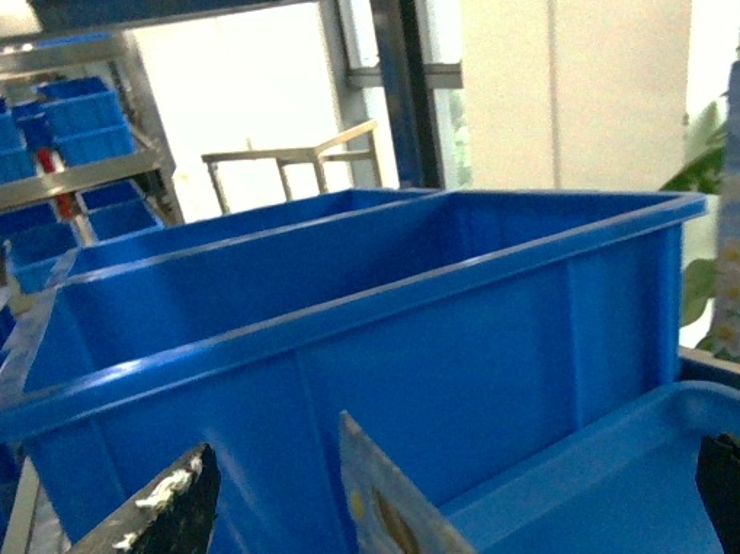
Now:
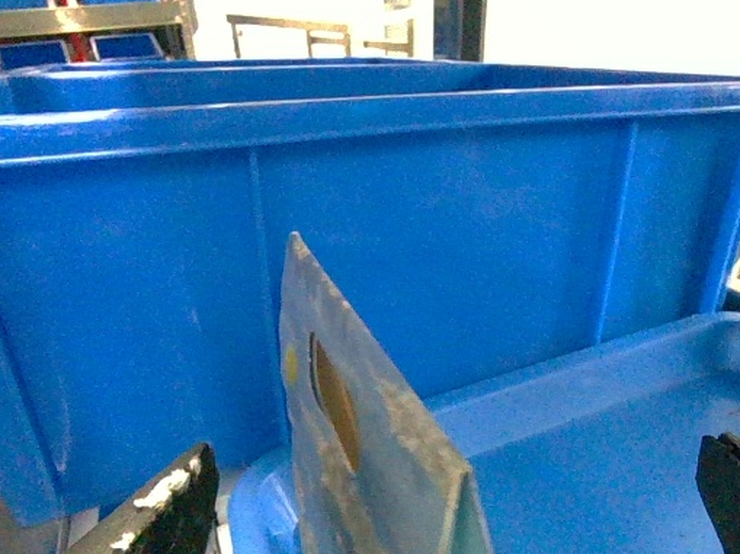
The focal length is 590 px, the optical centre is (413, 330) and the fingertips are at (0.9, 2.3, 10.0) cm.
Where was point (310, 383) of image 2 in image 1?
[375, 518]
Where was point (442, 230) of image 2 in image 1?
[445, 369]
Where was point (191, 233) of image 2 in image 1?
[259, 419]
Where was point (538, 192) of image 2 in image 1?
[510, 325]
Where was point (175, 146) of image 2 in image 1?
[243, 360]
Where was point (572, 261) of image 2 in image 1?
[546, 370]
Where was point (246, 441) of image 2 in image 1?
out of view
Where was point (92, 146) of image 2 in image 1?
[183, 374]
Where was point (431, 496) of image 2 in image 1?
out of view
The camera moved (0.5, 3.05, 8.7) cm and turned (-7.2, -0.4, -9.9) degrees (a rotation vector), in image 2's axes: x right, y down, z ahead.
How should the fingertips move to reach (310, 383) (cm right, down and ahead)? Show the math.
In image 1: (375, 518)
Lens distortion: small
Without the rotation = (375, 518) rotated by (7.2, 0.4, 9.9) degrees = (356, 431)
Parallax in y = 431 - 383 = 48 px
Pixels from centre = 431 - 330 = 101 px
Depth = (focal length × move down - pixels from centre × move ahead) / parallax = (590 × 3.05 - 101 × 8.7) / 48 = (1799.5 - 878.7) / 48 = 920.8 / 48 = 19.2 cm
Right of the camera = (x - centre x) × depth / focal length = (310 - 413) × 19.2 / 590 = -3.4 cm
Down from the camera = (y - centre y) × depth / focal length = (383 - 330) × 19.2 / 590 = 1.7 cm
Offset = (right, down, depth) - fingertips = (-3.4, 1.7, 19.2) - (0.9, 2.3, 10.0) = (-4.3, -0.6, 9.2) cm
Would closing now pinch that exact spot? no
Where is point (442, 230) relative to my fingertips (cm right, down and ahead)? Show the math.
In image 1: (445, 369)
Lens distortion: small
Without the rotation = (445, 369) rotated by (7.2, 0.4, 9.9) degrees = (448, 300)
Parallax in y = 300 - 230 = 70 px
Pixels from centre = 300 - 330 = -30 px
Depth = (focal length × move down - pixels from centre × move ahead) / parallax = (590 × 3.05 - (-30) × 8.7) / 70 = (1799.5 - (-261)) / 70 = 2060.5 / 70 = 29.4 cm
Right of the camera = (x - centre x) × depth / focal length = (442 - 413) × 29.4 / 590 = 1.4 cm
Down from the camera = (y - centre y) × depth / focal length = (230 - 330) × 29.4 / 590 = -5.0 cm
Offset = (right, down, depth) - fingertips = (1.4, -5.0, 29.4) - (0.9, 2.3, 10.0) = (0.5, -7.3, 19.4) cm
Would closing now pinch that exact spot? no
